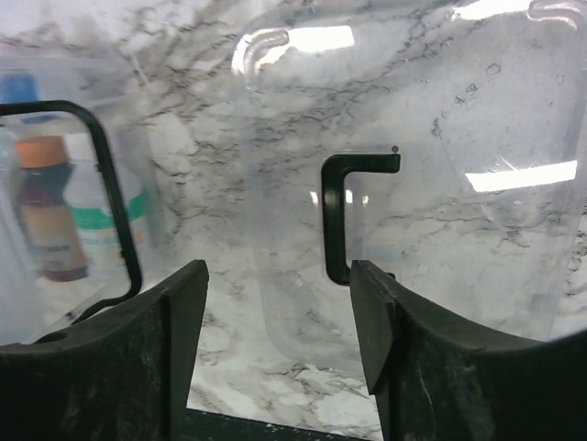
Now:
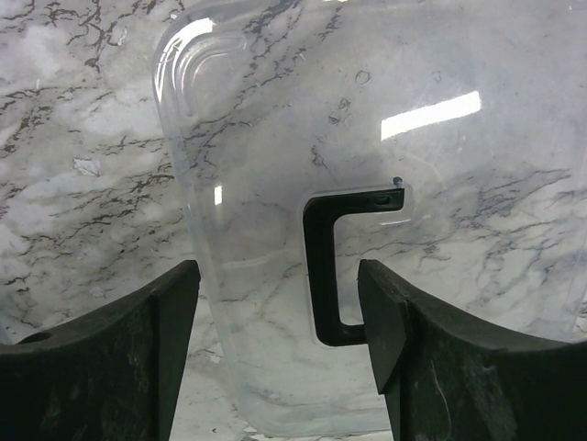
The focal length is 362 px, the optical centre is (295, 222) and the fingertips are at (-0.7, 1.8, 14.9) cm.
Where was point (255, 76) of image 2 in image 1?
[406, 53]
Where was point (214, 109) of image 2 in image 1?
[366, 73]
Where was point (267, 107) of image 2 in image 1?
[408, 79]
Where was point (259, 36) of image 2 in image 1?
[418, 22]
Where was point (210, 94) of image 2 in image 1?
[368, 60]
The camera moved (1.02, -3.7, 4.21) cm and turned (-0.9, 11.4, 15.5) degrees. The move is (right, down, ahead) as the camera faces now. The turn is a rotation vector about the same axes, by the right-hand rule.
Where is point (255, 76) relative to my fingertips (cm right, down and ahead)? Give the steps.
In image 1: (406, 53)
Lens distortion: small
Without the rotation = (406, 53) rotated by (0.9, -11.4, -15.5) degrees = (284, 37)
Disparity in y = 37 - 76 = -39 px
Pixels from centre = 37 - 222 = -185 px
Depth = (focal length · move down - pixels from centre · move ahead) / disparity = (362 · (-3.7) - (-185) · 4.21) / (-39) = (-1339.4 - (-778.85)) / (-39) = -560.55 / (-39) = 14.4 cm
Right of the camera = (x - centre x) · depth / focal length = (255 - 295) · 14.4 / 362 = -1.6 cm
Down from the camera = (y - centre y) · depth / focal length = (76 - 222) · 14.4 / 362 = -5.8 cm
From the fingertips = (right, down, depth) - fingertips = (-1.6, -5.8, 14.4) - (-0.7, 1.8, 14.9) = (-0.9, -7.6, -0.5) cm
Between the fingers? no
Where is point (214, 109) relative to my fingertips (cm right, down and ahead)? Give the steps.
In image 1: (366, 73)
Lens distortion: small
Without the rotation = (366, 73) rotated by (0.9, -11.4, -15.5) degrees = (251, 64)
Disparity in y = 64 - 109 = -45 px
Pixels from centre = 64 - 222 = -158 px
Depth = (focal length · move down - pixels from centre · move ahead) / disparity = (362 · (-3.7) - (-158) · 4.21) / (-45) = (-1339.4 - (-665.18)) / (-45) = -674.22 / (-45) = 15.0 cm
Right of the camera = (x - centre x) · depth / focal length = (214 - 295) · 15.0 / 362 = -3.4 cm
Down from the camera = (y - centre y) · depth / focal length = (109 - 222) · 15.0 / 362 = -4.7 cm
From the fingertips = (right, down, depth) - fingertips = (-3.4, -4.7, 15.0) - (-0.7, 1.8, 14.9) = (-2.7, -6.5, 0.1) cm
Between the fingers? no
